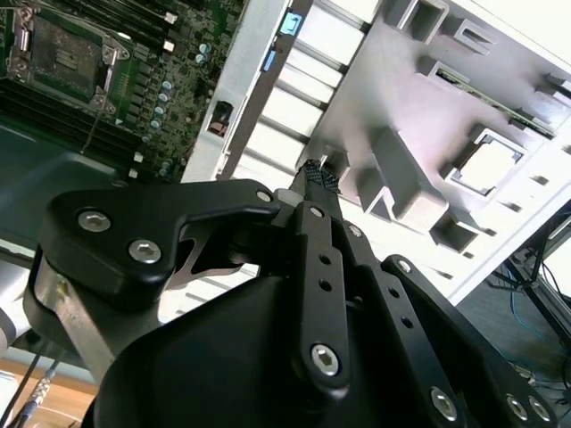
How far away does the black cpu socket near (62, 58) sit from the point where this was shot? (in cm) Around 31.9 cm.
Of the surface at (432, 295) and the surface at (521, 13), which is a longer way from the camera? The surface at (521, 13) is the farther one.
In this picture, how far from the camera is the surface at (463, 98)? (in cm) 34.0 cm.
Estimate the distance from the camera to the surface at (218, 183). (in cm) 10.9 cm.
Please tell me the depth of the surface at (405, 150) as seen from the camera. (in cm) Roughly 31.0 cm.
